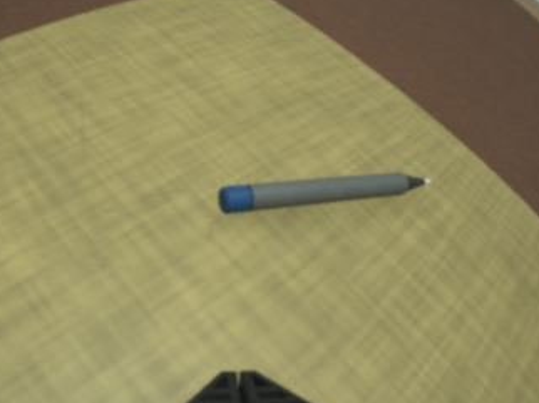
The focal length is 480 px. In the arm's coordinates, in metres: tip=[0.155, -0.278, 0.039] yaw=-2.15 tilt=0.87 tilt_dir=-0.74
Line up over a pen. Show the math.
Pen: pixel (313, 191)
Spot straight below the gripper: (234, 384)
Offset right in the image ≈ 0.033 m
Offset up in the image ≈ 0.070 m
Image right, in the arm's axes = (cos(yaw), sin(yaw)) = (cos(-2.15), sin(-2.15)) = (-0.547, -0.837)
Image up, in the arm's axes = (-sin(yaw), cos(yaw)) = (0.837, -0.547)
Move = offset right × image right + offset up × image up = 0.033 × (-0.547, -0.837) + 0.070 × (0.837, -0.547) = (0.041, -0.066) m
New position = tip + move = (0.155, -0.278) + (0.041, -0.066) = (0.196, -0.344) m
Distance to move = √(0.041² + (-0.066)²) = 0.078 m
Lined up to begin with (within 0.02 m)? 0.078 ≥ 0.02, so no
